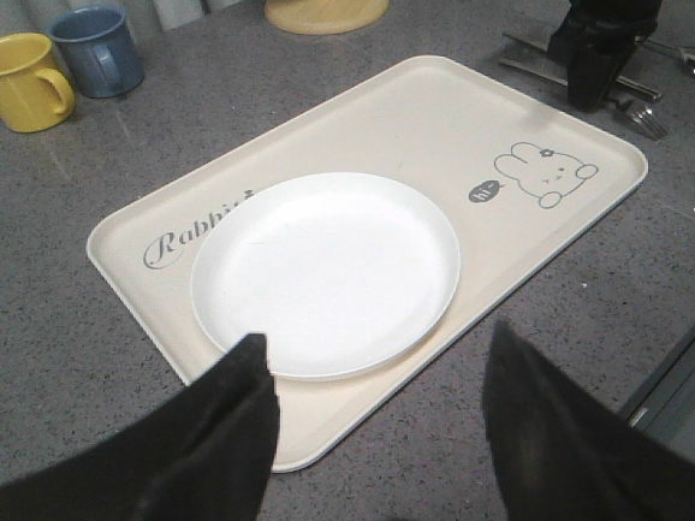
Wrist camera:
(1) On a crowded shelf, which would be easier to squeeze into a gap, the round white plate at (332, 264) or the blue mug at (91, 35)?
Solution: the blue mug
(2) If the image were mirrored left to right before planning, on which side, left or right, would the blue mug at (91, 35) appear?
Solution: right
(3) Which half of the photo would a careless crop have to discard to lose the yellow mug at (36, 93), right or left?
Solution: left
